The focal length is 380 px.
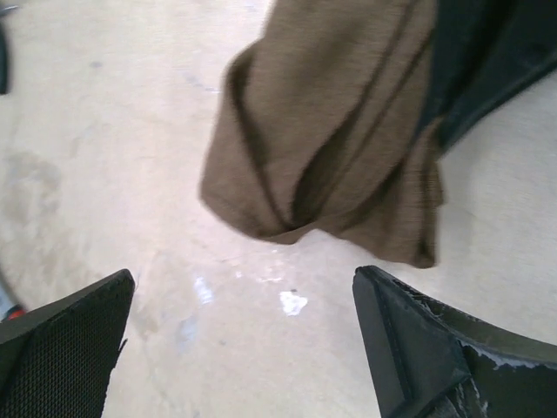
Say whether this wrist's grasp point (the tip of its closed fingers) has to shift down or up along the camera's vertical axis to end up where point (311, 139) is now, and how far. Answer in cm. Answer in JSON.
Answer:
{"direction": "up", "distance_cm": 6.4}

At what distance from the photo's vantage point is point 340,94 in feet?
0.674

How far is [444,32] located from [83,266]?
314 millimetres

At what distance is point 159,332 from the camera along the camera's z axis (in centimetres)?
29.2

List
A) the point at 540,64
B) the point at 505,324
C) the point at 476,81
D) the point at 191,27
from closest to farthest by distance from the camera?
the point at 540,64, the point at 476,81, the point at 505,324, the point at 191,27

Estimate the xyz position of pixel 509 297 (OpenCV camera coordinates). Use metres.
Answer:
(0.119, 0.046, 0.195)

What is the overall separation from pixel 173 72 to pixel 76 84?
9.8cm

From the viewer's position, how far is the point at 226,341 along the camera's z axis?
268mm

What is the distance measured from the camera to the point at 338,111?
20.4 centimetres

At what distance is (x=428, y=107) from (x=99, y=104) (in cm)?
24.4

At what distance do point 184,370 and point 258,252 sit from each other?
12.1 centimetres

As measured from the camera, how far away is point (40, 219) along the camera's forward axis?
1.095ft

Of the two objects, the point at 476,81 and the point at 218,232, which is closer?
the point at 476,81

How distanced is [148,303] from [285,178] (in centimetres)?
16.7

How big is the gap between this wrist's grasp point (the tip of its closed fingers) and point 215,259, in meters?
0.121

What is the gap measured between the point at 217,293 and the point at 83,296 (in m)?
0.162

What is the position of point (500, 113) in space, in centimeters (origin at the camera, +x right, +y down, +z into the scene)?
(11.0, -4.7, 18.6)

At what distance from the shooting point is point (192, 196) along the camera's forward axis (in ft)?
0.867

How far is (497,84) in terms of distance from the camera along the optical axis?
130 millimetres

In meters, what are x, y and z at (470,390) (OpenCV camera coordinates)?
(0.039, 0.037, 0.076)

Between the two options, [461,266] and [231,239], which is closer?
[461,266]

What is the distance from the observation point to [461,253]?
0.201 meters

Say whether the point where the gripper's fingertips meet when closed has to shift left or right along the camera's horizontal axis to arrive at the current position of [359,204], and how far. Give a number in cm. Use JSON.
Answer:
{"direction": "right", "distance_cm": 5.5}

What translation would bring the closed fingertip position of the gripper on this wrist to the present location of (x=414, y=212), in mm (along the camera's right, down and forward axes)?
(75, -25, 27)

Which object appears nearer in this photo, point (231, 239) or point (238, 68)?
point (238, 68)

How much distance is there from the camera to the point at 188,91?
10.04 inches

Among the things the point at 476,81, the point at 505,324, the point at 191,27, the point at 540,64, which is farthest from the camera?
the point at 191,27
